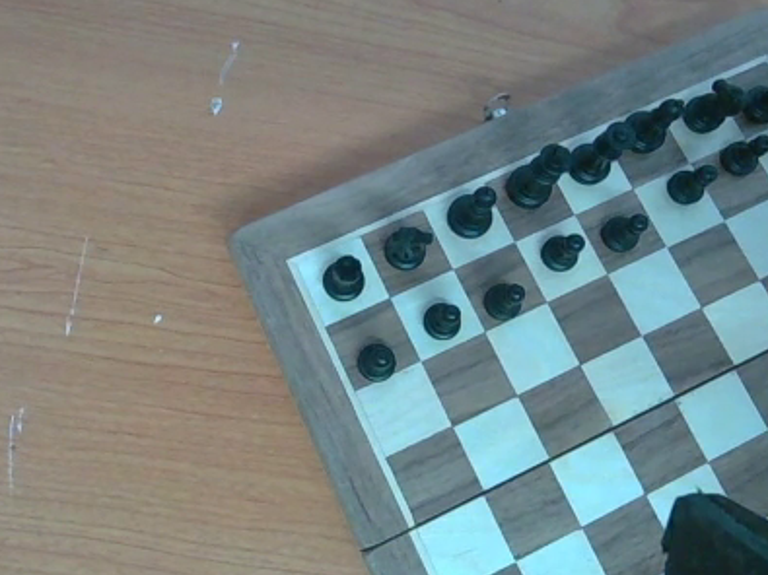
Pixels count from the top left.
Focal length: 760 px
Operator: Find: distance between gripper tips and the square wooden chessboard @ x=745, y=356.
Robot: Roughly 29.7cm
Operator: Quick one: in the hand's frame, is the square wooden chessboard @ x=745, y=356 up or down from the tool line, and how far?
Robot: Down by 10.0cm
